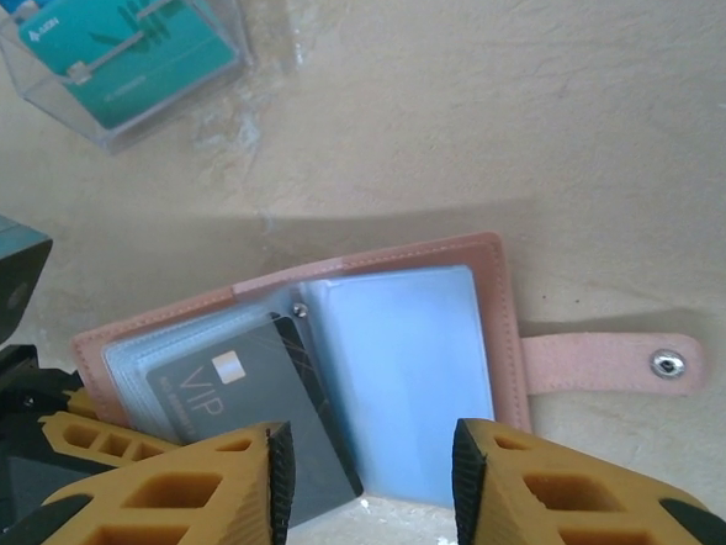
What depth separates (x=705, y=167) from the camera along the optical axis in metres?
0.162

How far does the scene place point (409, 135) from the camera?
203 mm

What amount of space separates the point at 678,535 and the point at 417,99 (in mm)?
180

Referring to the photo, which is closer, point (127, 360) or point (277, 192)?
point (127, 360)

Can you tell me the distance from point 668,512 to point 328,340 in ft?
0.418

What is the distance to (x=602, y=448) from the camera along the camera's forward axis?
17.3 cm

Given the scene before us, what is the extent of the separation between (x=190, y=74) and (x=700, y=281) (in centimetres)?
23.3

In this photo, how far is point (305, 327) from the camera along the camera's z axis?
0.176 metres

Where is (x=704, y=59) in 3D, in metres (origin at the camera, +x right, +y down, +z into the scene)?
(0.117, -0.073, 0.162)

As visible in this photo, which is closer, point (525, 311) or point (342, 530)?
point (525, 311)

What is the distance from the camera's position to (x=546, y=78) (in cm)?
18.2

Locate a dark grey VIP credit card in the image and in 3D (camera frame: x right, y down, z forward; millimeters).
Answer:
(244,406), at (-42, 47, 173)

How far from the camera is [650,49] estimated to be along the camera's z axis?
6.63 inches

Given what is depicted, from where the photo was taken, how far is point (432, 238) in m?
0.199

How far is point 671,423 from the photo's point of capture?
16.5 cm

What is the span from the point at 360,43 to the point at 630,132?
0.117 meters

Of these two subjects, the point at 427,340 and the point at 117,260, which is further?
the point at 117,260

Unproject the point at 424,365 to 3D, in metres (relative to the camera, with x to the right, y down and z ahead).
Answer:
(0.021, 0.032, 0.168)
